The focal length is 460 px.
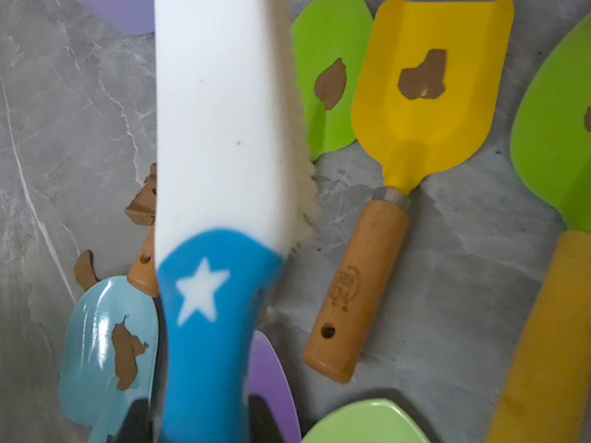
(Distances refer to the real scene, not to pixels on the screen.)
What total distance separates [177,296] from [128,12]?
0.31 meters

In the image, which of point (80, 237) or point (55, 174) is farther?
point (55, 174)

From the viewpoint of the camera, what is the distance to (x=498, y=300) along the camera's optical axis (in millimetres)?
232

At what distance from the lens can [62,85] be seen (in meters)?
0.39

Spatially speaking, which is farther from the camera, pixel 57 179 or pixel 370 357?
pixel 57 179

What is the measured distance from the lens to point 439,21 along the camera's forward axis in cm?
25.9

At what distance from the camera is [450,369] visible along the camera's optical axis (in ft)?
0.76

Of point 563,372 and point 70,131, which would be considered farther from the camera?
point 70,131

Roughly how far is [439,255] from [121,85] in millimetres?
268

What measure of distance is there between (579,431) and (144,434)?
16.4 cm

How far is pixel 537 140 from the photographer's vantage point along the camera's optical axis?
0.780 feet

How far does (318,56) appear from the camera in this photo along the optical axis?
28.9cm

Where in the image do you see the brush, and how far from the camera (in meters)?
(213, 72), 0.107 meters

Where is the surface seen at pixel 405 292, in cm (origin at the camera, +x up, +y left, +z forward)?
(-3.0, -4.9, 24.4)

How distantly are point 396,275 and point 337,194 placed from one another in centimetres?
5.0

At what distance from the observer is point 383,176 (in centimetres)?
26.4

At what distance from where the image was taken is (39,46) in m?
0.42

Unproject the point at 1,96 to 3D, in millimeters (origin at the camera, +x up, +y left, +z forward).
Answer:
(122, 309, 424)
